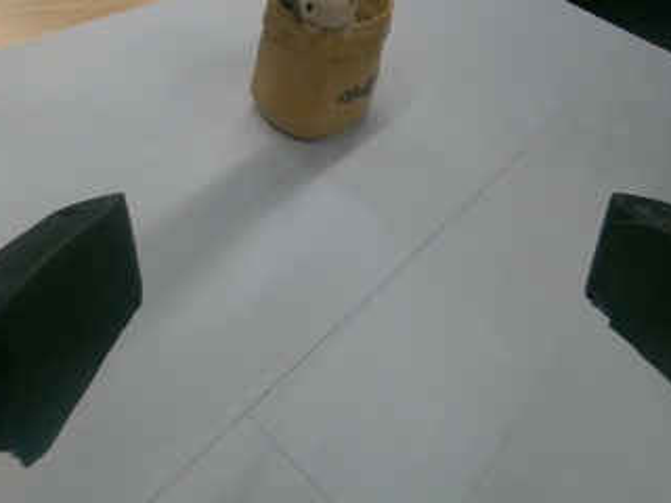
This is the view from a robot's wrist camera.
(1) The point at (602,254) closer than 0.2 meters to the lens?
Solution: yes
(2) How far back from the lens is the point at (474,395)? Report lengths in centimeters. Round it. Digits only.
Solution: 22
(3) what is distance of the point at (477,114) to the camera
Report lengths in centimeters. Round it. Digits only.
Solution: 35
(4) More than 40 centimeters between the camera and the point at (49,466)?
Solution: no
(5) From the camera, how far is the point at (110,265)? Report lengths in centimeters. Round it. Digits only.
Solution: 8
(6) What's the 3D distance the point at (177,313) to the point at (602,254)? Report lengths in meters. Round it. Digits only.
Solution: 0.19
